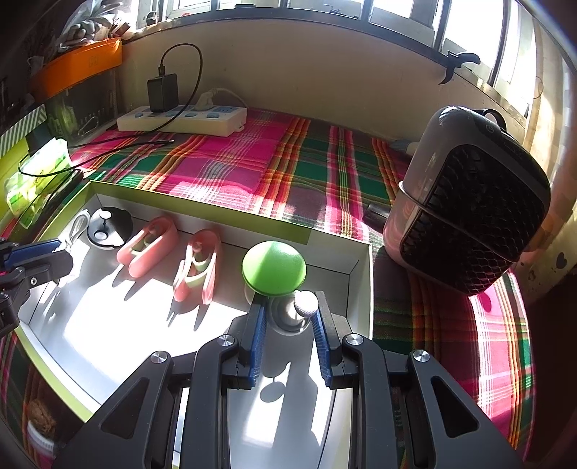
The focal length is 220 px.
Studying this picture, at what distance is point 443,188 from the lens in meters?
0.106

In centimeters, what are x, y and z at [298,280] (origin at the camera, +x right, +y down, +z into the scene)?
(0.6, 2.0, 11.3)

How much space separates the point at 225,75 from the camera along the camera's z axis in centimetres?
32.6

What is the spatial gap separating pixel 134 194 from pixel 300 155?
0.202m

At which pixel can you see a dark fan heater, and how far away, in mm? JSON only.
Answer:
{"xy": [468, 216], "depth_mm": 104}

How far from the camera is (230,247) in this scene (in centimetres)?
15.5

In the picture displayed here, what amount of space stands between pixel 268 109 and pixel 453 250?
39.0 centimetres

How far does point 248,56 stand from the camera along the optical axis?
11.62 inches

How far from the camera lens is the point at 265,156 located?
25.4 centimetres

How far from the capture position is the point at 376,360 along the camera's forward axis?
6.5 centimetres

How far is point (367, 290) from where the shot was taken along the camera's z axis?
0.112m

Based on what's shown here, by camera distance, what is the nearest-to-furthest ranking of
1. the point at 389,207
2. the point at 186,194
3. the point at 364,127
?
the point at 186,194 < the point at 389,207 < the point at 364,127

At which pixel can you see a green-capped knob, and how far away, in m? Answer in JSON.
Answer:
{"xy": [273, 269], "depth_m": 0.114}

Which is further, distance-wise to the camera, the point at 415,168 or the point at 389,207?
the point at 389,207

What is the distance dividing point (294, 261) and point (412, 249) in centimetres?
9.0

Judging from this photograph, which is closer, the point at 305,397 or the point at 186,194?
the point at 305,397

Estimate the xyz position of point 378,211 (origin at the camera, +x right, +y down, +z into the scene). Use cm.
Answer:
(8.7, -2.9, 19.8)

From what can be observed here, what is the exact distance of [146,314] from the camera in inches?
4.54

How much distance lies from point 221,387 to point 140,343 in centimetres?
8.2
